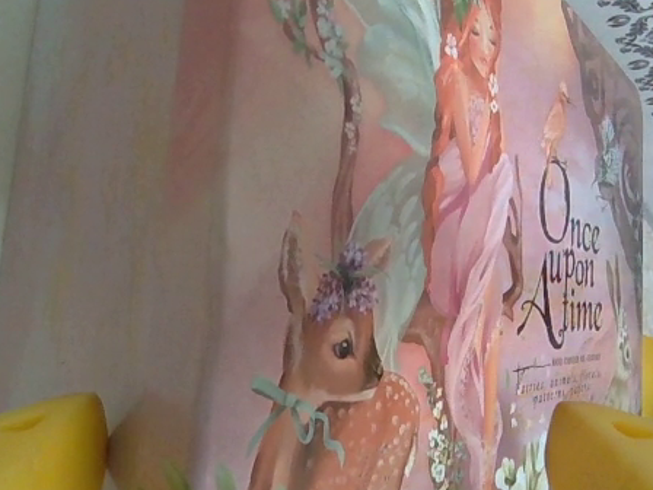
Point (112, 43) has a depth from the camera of 108 mm.
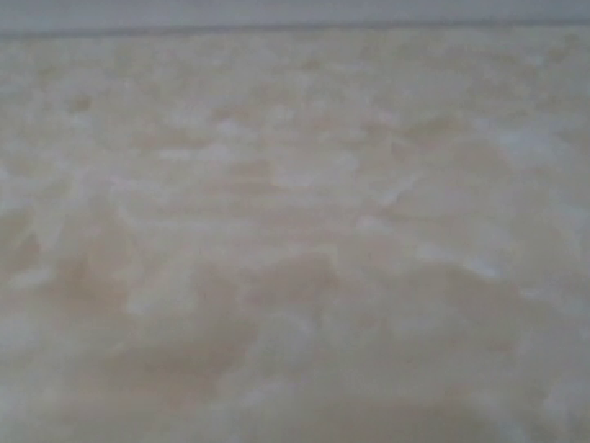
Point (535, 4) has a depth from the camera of 447 mm.
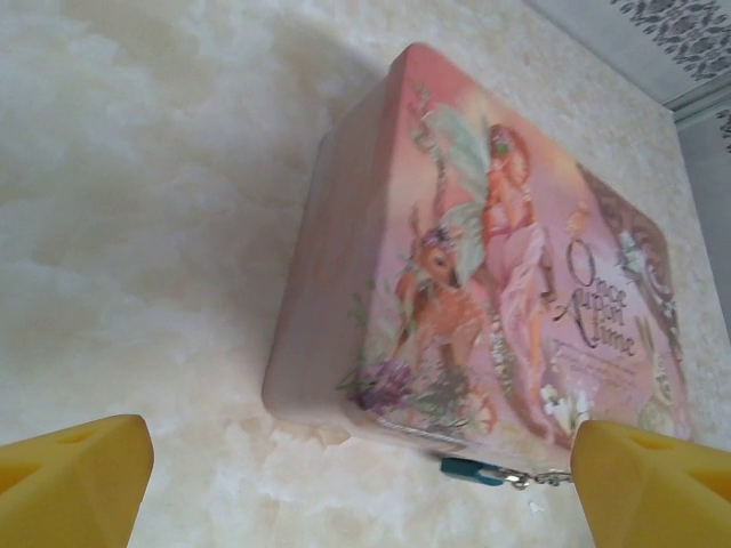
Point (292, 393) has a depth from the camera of 185 mm.
